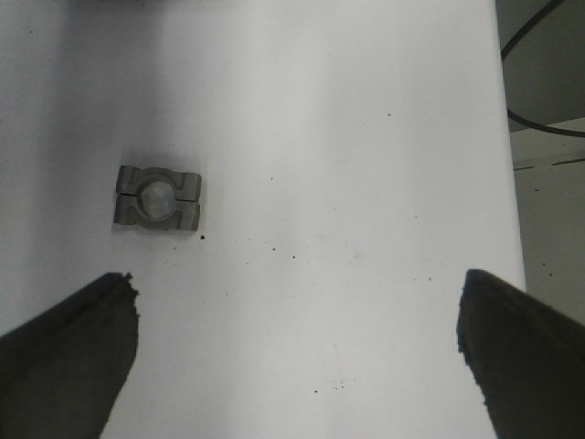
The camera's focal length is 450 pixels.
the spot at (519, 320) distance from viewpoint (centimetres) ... 8
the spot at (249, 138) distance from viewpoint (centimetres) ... 31
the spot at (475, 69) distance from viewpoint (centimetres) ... 32
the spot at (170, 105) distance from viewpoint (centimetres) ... 31
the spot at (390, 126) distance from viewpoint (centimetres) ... 31
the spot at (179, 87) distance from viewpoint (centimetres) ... 31
